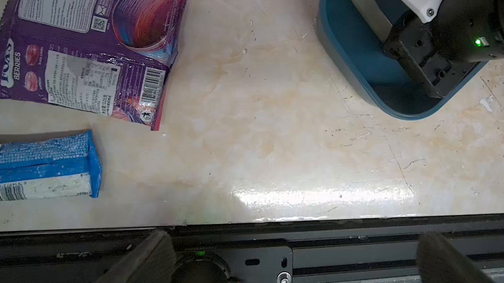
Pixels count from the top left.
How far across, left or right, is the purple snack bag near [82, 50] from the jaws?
Left 19.2cm.
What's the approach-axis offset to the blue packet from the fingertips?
13.4cm.
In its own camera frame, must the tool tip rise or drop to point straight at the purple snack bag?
Up.
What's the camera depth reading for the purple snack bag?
24.1cm.
